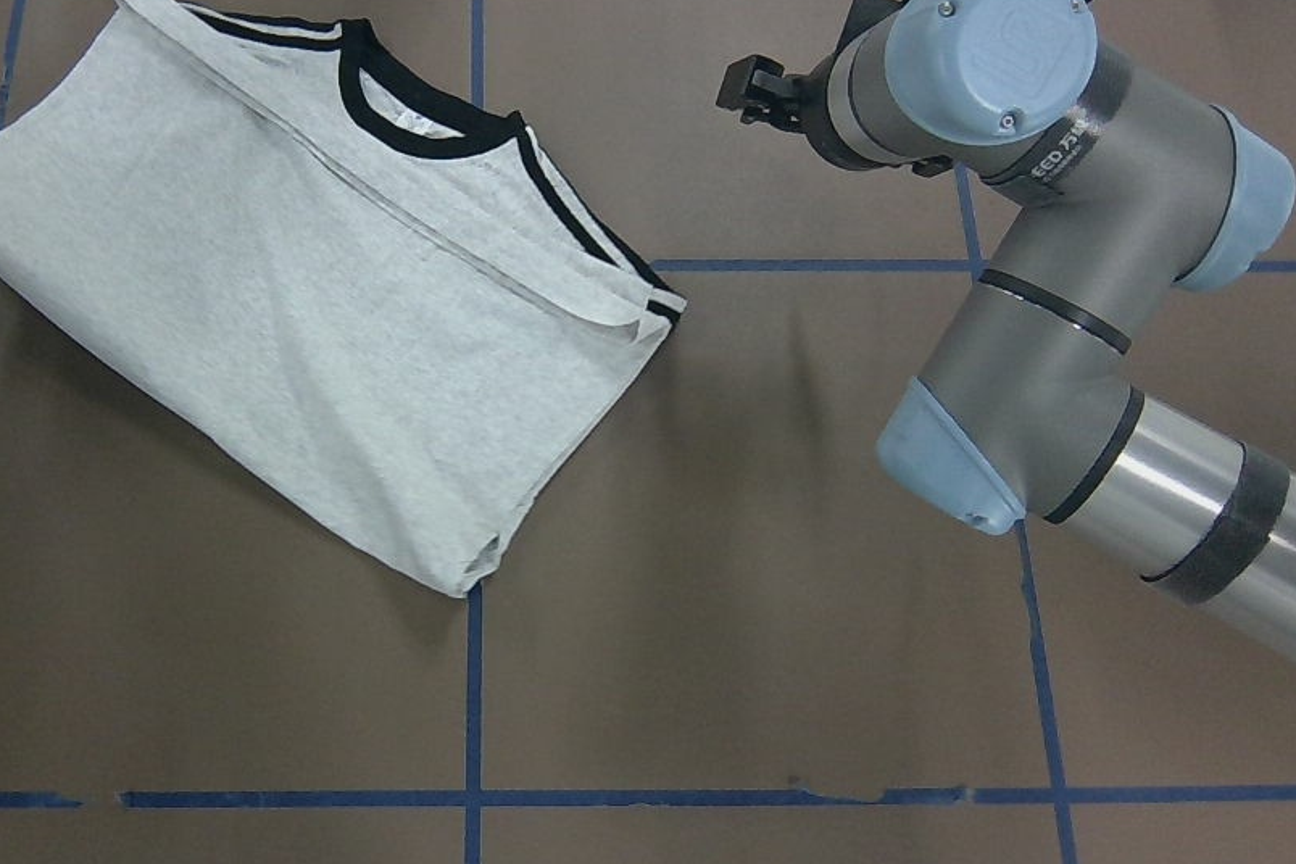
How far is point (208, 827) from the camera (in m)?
0.748
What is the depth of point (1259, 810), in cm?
76.2
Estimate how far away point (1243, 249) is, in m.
0.508
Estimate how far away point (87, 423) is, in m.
0.852
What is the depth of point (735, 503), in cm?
83.1
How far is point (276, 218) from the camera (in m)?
0.897
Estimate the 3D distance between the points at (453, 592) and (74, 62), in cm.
55.3
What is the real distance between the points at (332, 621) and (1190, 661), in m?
0.604
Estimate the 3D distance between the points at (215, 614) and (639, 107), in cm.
53.3
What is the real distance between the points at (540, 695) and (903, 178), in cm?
51.6
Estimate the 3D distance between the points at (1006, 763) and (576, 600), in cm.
31.1
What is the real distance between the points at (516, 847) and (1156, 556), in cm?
43.4
